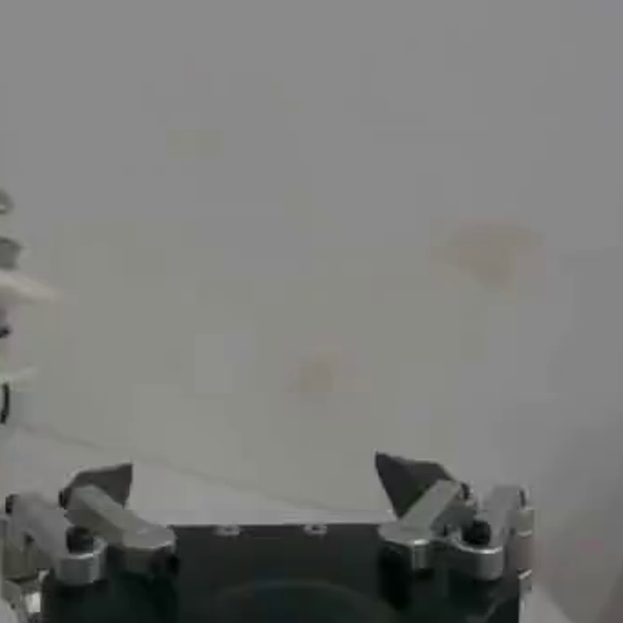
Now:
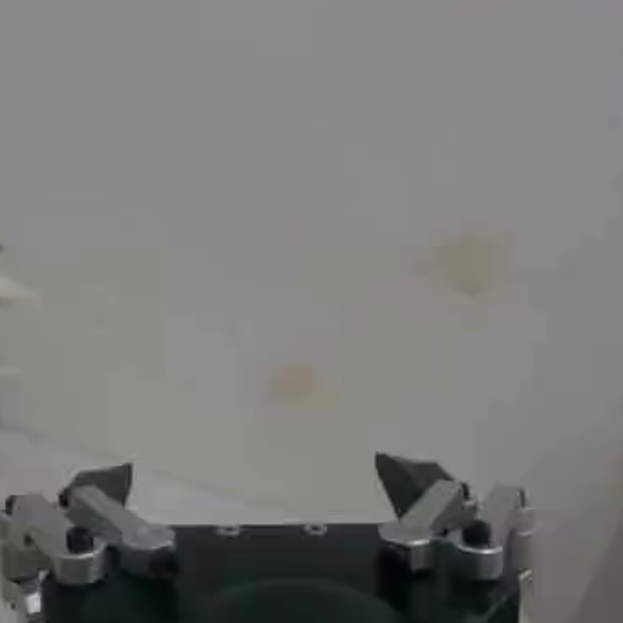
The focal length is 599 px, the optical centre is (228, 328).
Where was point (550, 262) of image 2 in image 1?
[575, 247]
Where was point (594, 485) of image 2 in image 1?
out of view
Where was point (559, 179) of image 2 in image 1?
[583, 163]
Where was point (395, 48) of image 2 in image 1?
[412, 33]
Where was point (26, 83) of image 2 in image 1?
[36, 79]
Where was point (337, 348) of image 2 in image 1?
[358, 340]
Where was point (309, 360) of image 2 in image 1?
[331, 353]
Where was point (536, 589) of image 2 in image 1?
[566, 578]
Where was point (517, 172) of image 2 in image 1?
[540, 157]
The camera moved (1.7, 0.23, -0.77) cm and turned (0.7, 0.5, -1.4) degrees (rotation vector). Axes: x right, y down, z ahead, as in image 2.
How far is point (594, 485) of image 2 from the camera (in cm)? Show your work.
In image 1: out of view, so can't triangulate
Depth ≈ 63.9 cm
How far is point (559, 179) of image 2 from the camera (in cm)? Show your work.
In image 1: (583, 163)
Lens distortion: small
Corrected for the turn = (583, 163) rotated by (-0.7, -0.5, 1.4) degrees = (579, 180)
Disparity in x = 579 - 559 = 20 px
Pixels from centre = 579 - 228 = 351 px
Depth = (focal length * move right - pixels from centre * move ahead) / disparity = (599 * 1.7 - 351 * (-0.77)) / 20 = (1018.3 - (-270.27)) / 20 = 1288.57 / 20 = 64.4 cm
